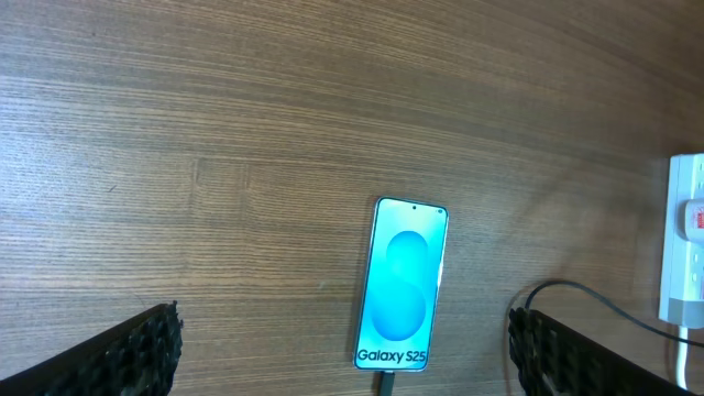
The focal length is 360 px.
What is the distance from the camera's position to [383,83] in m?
0.313

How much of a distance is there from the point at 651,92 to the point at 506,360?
0.365 m

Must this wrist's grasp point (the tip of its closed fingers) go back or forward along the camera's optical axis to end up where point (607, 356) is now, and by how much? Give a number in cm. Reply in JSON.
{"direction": "back", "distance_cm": 2.8}

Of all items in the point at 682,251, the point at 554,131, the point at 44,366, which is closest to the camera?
the point at 44,366

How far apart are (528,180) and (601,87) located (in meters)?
0.153

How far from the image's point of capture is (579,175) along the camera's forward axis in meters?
0.387

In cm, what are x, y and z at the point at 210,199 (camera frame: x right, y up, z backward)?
(-10.6, 0.0, -26.6)

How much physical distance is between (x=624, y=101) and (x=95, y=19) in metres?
0.523

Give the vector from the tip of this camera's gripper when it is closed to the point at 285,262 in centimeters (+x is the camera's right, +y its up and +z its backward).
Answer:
(-5.2, -1.6, -18.8)

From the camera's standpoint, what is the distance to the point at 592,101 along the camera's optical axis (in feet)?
1.298

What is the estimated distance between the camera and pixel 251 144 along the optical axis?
27.6cm

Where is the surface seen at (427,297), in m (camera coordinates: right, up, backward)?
(0.065, -0.086, -0.313)

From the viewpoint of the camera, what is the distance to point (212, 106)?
0.877ft

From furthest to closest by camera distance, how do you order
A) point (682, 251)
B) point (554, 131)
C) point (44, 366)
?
point (682, 251) > point (554, 131) > point (44, 366)

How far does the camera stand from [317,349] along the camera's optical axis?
0.952ft

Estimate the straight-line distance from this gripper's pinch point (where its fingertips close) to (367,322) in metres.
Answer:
0.214

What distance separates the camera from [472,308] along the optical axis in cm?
33.9

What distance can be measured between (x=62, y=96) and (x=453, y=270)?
334 mm

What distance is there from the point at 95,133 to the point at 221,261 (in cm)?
12.3

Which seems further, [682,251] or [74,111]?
[682,251]

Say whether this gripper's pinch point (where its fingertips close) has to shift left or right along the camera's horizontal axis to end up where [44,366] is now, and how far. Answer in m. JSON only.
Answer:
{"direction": "left", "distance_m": 0.052}

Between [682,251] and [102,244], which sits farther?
[682,251]

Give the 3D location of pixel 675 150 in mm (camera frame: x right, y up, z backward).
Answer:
(404, 61, -441)

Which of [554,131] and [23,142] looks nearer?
[23,142]

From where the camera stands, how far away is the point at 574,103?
386 millimetres

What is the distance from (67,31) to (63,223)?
0.426ft

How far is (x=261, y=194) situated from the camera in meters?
0.278
